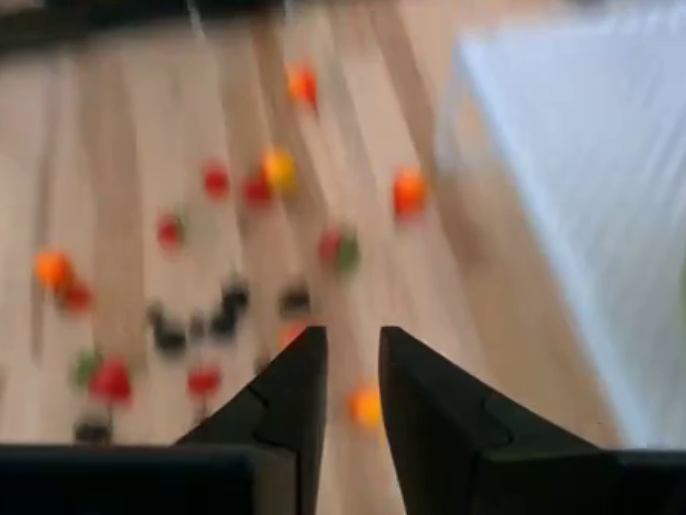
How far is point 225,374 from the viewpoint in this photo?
0.380 m

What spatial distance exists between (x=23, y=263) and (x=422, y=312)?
354mm

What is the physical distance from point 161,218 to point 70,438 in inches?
7.77

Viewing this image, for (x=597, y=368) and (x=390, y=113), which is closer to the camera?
(x=597, y=368)

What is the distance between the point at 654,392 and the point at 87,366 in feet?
1.228

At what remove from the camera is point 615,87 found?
0.323m

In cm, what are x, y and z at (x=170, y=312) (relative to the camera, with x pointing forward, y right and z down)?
(40.3, -14.4, 4.6)

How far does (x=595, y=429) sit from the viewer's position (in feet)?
1.187

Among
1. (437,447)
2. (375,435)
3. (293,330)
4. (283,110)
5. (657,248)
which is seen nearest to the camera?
(437,447)

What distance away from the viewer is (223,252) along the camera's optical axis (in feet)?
1.402

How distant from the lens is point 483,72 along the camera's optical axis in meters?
0.330

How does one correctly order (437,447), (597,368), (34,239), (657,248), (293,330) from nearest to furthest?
(437,447)
(597,368)
(657,248)
(293,330)
(34,239)

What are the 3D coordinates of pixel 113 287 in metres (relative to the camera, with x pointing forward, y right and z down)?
(0.413, -0.199, 0.026)

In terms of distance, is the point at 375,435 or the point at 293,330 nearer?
the point at 375,435

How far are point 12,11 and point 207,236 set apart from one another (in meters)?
0.398

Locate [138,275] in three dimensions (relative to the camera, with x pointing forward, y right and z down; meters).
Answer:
(0.418, -0.178, 0.016)

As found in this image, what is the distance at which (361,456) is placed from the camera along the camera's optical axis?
35.4 centimetres

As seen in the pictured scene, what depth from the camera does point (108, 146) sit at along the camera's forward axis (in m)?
0.482

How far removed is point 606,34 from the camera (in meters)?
0.343

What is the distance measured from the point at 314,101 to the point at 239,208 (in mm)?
143

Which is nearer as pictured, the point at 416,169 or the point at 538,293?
the point at 538,293

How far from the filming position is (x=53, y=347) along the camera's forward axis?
0.390 meters

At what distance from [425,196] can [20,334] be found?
0.368m
